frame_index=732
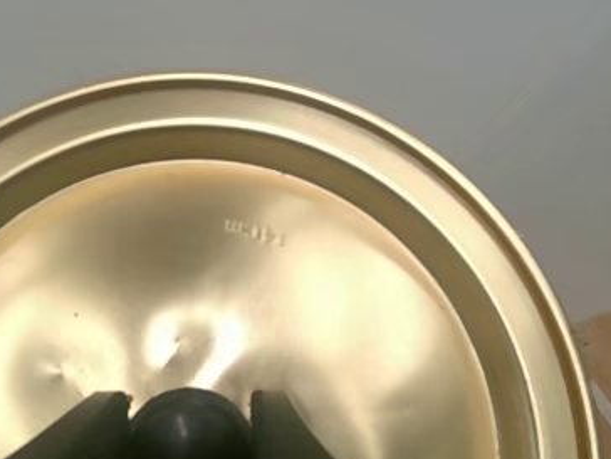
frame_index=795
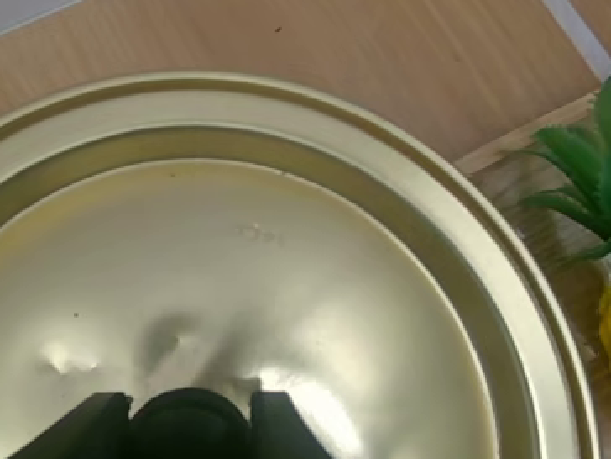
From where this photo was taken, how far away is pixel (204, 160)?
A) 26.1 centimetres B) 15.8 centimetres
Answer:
B
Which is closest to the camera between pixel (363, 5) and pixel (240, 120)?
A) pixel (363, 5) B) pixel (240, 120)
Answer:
B
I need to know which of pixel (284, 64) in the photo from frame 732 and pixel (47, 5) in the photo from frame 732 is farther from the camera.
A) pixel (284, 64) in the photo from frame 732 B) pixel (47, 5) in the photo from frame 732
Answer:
A
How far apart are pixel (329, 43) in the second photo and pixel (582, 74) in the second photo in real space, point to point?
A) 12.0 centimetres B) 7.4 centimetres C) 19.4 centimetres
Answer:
A
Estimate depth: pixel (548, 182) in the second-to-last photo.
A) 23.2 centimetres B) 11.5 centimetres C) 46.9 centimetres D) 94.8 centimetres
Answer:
C
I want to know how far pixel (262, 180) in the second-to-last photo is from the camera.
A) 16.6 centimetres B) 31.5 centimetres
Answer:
A
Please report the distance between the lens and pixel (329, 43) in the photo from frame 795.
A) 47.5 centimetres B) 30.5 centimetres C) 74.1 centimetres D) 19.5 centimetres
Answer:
B
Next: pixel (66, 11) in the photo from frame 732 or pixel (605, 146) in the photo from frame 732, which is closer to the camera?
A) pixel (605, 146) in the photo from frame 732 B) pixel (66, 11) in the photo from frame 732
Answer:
B
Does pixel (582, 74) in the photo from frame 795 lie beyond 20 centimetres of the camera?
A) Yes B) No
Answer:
A
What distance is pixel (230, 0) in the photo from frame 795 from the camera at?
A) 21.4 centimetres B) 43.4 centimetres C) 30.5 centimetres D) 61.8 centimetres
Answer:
C
